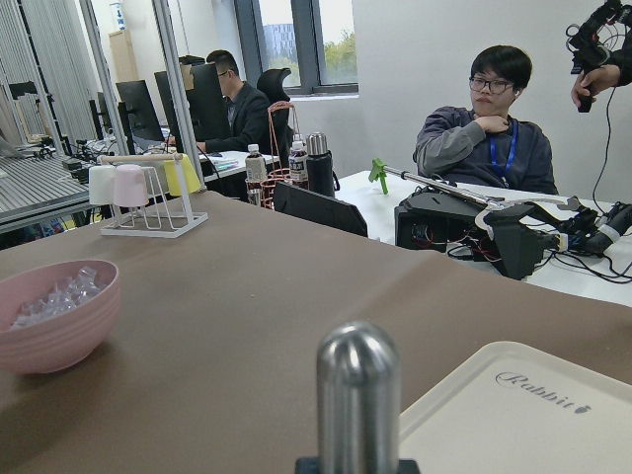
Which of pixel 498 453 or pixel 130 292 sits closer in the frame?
pixel 498 453

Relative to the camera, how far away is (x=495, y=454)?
1.286ft

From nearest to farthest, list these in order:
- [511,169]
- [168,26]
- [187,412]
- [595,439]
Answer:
[595,439]
[187,412]
[168,26]
[511,169]

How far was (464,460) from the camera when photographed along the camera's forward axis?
1.280 feet

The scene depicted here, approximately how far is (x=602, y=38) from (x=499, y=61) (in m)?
0.504

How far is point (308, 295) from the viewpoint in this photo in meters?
0.701

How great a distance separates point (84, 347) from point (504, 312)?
1.771 ft

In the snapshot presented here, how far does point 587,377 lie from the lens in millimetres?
457

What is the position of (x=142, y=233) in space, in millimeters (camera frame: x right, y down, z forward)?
(-405, -5, 1060)

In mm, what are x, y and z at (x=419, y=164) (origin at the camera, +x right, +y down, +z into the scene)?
(396, -276, 1774)

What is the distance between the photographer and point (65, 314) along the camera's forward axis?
53.7cm

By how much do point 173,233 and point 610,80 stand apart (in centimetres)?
115.5

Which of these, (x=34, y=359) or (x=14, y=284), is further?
(x=14, y=284)

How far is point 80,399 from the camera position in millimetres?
535

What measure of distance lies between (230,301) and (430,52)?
231.5 centimetres

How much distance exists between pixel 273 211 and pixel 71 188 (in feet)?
3.615

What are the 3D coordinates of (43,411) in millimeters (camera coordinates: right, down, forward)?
(-314, 202, 522)

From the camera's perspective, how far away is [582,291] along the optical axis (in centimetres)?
81.4

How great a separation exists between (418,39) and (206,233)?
6.911 ft

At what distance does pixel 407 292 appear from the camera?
0.673 metres

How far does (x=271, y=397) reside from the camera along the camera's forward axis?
1.636 ft

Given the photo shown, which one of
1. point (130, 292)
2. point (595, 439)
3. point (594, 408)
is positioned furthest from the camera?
point (130, 292)

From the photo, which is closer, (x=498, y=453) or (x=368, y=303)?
(x=498, y=453)
